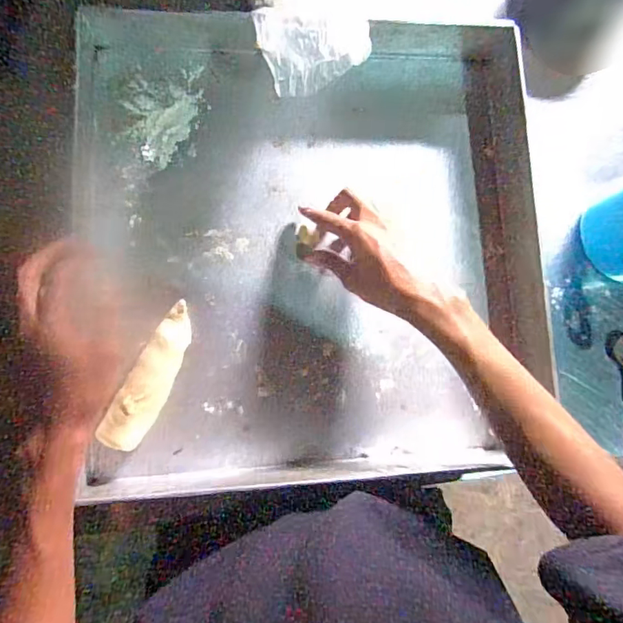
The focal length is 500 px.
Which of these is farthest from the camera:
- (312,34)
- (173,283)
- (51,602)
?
(173,283)

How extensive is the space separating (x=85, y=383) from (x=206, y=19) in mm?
391

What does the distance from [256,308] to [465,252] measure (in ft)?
0.783

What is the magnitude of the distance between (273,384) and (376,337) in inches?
4.64

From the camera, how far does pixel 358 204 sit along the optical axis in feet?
1.526

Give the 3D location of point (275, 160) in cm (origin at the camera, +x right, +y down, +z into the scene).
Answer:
(-4.0, -16.2, 52.1)

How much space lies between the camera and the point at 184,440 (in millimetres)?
493

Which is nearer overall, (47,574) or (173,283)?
(47,574)

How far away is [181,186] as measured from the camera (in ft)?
1.674

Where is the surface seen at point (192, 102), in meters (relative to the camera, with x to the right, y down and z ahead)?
(-0.128, -0.224, 0.516)

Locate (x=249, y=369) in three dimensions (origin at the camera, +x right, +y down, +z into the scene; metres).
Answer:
(-0.064, 0.057, 0.511)

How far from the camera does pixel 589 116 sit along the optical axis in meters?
0.606

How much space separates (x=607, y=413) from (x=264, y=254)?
41.2 centimetres

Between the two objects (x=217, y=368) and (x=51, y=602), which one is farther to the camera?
(x=217, y=368)

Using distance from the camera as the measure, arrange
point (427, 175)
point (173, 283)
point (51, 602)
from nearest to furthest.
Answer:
point (51, 602) < point (173, 283) < point (427, 175)

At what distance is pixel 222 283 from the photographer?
512 millimetres

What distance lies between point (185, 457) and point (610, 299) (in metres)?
0.493

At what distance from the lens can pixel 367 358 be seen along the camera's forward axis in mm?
525

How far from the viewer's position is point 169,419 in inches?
19.43

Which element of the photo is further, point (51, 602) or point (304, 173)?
point (304, 173)

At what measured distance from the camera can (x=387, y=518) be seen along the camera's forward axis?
1.484ft

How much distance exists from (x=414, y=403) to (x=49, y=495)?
13.33 inches

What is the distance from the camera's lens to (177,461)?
0.489 meters
